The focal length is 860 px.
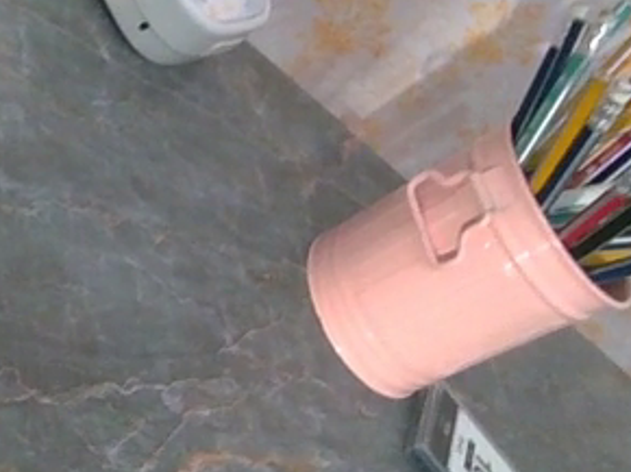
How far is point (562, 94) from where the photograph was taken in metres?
0.350

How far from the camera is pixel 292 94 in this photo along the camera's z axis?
1.645ft

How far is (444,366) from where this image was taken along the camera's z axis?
40.5 centimetres

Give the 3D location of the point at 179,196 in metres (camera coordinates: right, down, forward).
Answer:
(-0.059, -0.017, 0.368)

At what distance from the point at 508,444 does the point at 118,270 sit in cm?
27.5

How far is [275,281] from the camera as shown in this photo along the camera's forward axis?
1.298ft

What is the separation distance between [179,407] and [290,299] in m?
0.103

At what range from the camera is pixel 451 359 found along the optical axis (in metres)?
0.401

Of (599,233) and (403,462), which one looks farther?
(403,462)

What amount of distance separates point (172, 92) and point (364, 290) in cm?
12.9

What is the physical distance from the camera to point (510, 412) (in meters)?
0.519

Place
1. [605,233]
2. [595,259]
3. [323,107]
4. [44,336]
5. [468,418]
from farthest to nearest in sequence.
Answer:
[323,107]
[468,418]
[595,259]
[605,233]
[44,336]

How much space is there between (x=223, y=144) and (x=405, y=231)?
9.9 centimetres

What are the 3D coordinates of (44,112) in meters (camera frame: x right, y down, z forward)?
(-0.106, -0.049, 0.325)

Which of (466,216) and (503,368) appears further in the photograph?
(503,368)

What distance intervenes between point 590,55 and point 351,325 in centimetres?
15.4

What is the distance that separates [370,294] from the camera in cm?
39.6

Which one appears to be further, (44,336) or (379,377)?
(379,377)

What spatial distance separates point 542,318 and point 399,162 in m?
0.224

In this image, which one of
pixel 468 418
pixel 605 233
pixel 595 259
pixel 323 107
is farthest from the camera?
pixel 323 107

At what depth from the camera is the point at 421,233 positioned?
378mm

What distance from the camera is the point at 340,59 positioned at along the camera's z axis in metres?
0.542

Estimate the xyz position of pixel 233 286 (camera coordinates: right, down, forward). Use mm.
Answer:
(-35, 21, 368)
